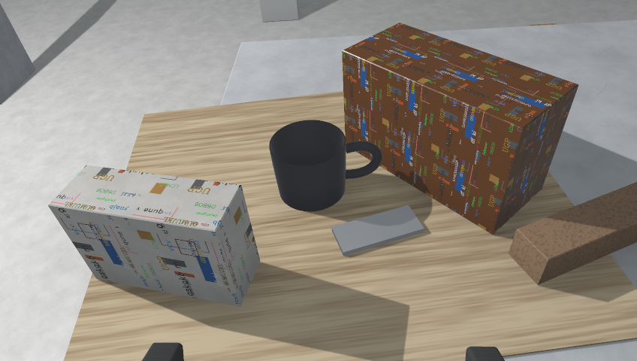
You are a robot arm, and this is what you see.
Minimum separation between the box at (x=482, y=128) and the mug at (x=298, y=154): 17 millimeters
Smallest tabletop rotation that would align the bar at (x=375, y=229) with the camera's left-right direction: 17 deg
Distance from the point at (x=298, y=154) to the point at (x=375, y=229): 128 millimeters
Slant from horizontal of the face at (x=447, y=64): 0 deg
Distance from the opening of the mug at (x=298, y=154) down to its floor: 59 millimeters
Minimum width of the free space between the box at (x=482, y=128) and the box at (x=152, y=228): 175 millimeters
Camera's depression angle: 42 deg
